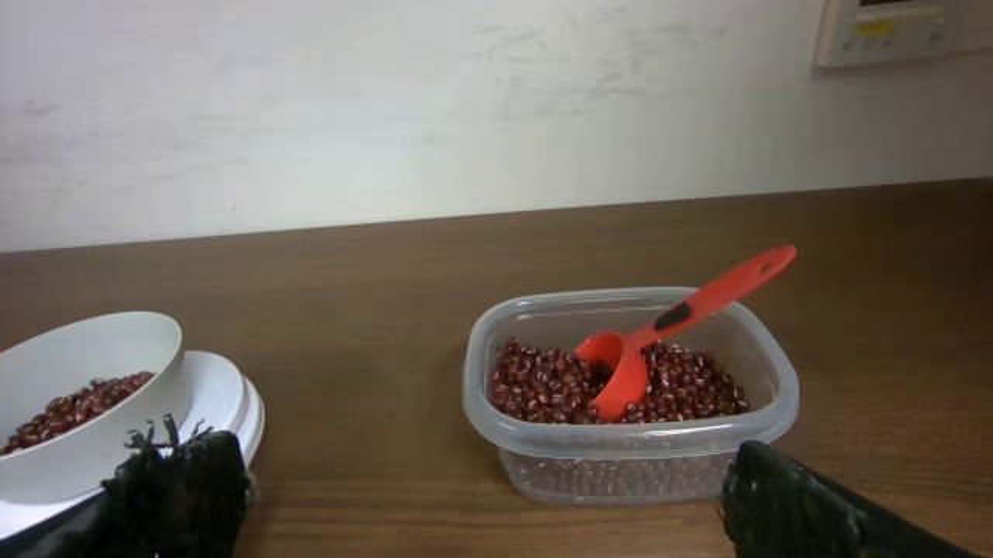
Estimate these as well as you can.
Query: I want to point straight at the container at <646, 464>. In my camera view, up or down?
Result: down
Query: In the direction the fingers point, how far is the white bowl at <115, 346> ahead of the jaws?
Result: approx. 20.2 cm
Query: How far does the hand have to reach forward to get level with the orange scoop?
Result: approx. 14.7 cm
Query: Lateral offset, tool tip to the orange scoop?
Result: right 7.0 cm
